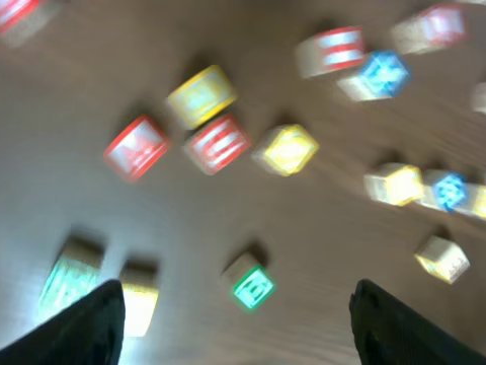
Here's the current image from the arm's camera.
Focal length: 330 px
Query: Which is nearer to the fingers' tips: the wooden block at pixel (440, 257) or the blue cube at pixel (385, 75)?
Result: The blue cube
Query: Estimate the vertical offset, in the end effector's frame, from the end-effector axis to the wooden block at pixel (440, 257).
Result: Down 0.144 m
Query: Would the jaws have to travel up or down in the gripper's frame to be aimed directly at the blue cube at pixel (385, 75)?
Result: Up
